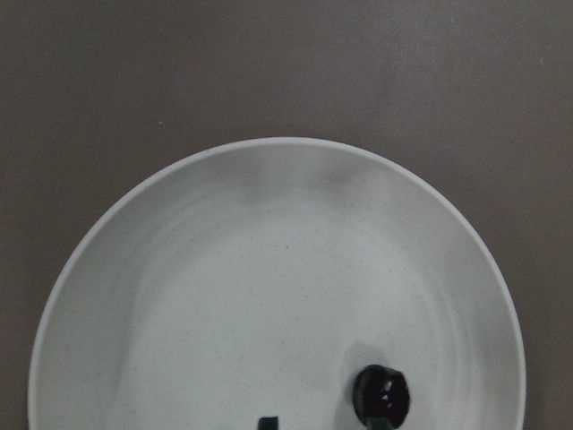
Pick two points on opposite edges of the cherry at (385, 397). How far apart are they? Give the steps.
Actual span ≈ 2.4 cm
Opposite edges: (352, 397), (409, 397)
Span in pixels = 409 - 352 = 57 px
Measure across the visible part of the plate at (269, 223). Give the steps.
Actual span ≈ 18.1 cm
Opposite edges: (55, 283), (505, 283)
Span in pixels = 505 - 55 = 450 px
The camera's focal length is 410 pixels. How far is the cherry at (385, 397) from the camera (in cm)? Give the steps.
Distance = focal length · actual span / span in pixels = 410 · 2.4 / 57 = 17.3 cm
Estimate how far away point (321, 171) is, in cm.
18.1
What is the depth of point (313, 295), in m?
0.191
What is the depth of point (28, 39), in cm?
19.3
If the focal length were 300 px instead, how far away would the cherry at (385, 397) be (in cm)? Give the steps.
Distance = focal length · actual span / span in pixels = 300 · 2.4 / 57 = 12.6 cm
